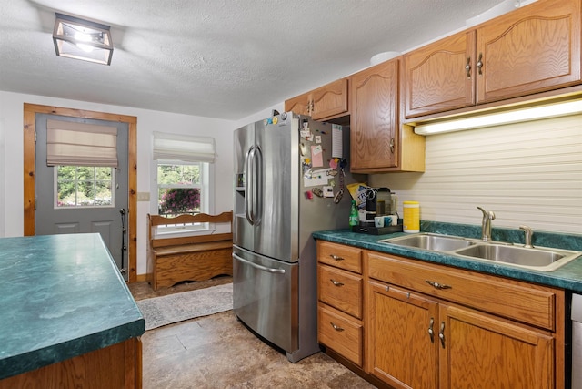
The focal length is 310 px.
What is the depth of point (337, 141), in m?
2.385
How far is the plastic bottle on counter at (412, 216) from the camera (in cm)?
227.1
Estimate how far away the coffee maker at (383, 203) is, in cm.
236.7
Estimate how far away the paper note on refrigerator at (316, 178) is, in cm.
228.5
